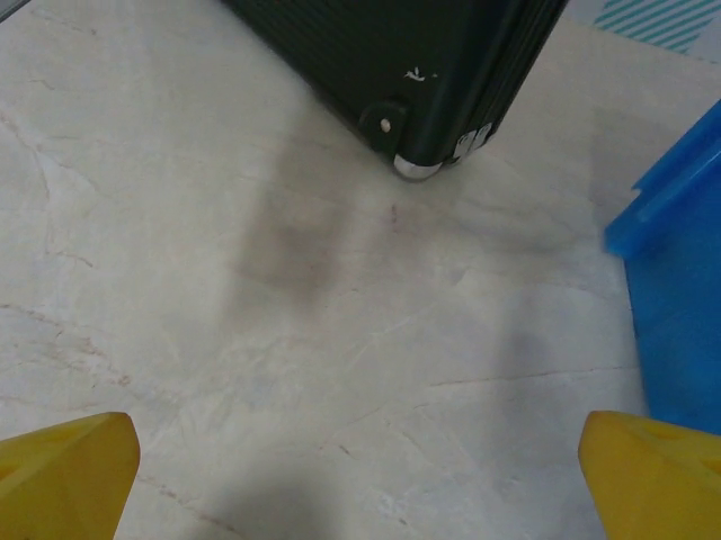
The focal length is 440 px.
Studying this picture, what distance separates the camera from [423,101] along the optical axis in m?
0.172

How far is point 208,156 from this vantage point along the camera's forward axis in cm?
20.4

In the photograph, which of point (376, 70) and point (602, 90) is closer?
point (376, 70)

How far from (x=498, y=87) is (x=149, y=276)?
157mm

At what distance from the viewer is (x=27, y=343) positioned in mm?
146

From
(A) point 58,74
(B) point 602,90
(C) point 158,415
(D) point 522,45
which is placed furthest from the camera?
(B) point 602,90

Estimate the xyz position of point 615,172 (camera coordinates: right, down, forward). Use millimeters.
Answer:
(153, -58, 257)

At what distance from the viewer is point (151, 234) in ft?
0.580

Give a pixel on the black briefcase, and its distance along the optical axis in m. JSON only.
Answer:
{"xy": [428, 66], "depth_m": 0.161}

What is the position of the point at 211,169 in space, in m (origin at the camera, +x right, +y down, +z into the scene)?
(-0.065, -0.047, 0.201)

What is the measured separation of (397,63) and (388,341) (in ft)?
0.354

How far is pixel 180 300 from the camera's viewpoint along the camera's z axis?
0.537ft

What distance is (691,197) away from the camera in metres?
0.172

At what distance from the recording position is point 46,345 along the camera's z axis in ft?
0.481

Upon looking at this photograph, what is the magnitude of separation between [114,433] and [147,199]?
0.124 meters

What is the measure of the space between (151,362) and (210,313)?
0.026 metres

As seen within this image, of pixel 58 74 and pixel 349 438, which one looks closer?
pixel 349 438

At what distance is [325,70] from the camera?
0.678 feet
